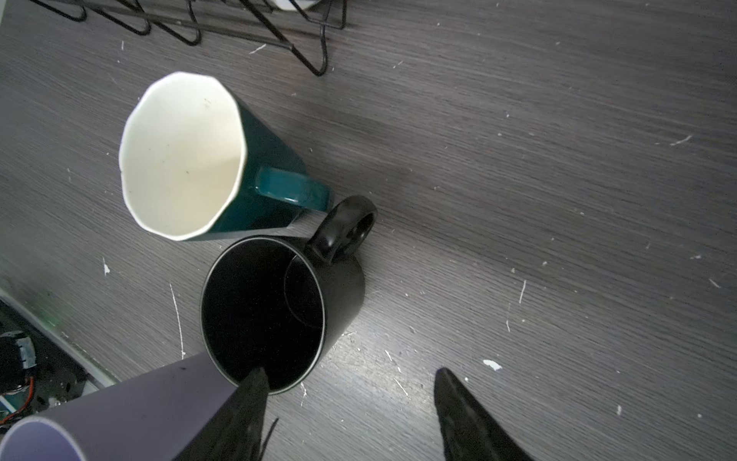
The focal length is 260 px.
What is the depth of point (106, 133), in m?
0.300
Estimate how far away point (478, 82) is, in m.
0.202
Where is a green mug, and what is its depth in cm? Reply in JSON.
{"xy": [185, 157], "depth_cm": 17.4}
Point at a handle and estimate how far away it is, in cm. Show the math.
Position in the image: (293, 188)
Opposite edges: (255, 176), (332, 199)
Size in the image = √((332 − 255)² + (199 − 176)²) = 80 px
True size ≈ 4.2 cm
Depth = focal length × true size ÷ size in the image = 260 × 4.2 ÷ 80 = 13.7 cm
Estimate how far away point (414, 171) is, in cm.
21.4
